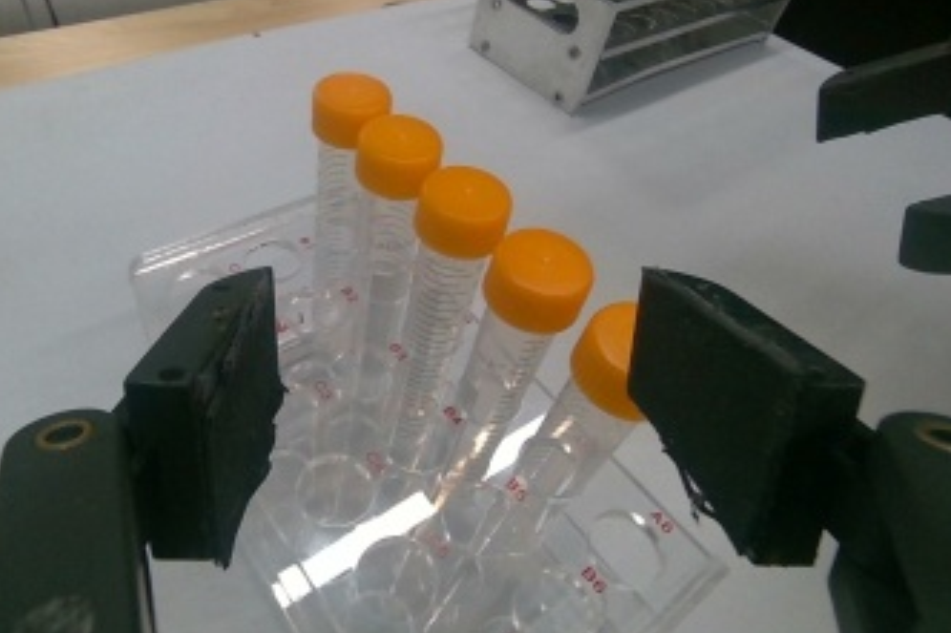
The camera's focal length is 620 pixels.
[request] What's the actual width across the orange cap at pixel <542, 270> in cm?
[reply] 2.0
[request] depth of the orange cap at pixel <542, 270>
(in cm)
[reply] 12.4
